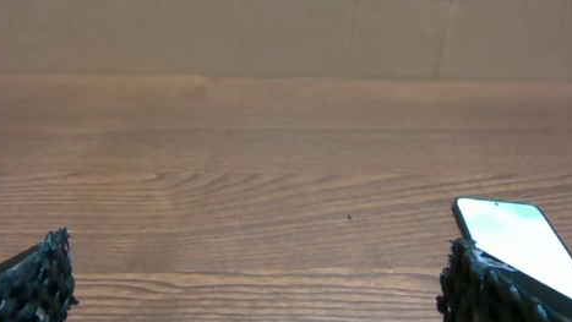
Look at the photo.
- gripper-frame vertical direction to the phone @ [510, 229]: down
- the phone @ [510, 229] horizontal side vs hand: right
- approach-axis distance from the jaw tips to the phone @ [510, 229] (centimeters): 19
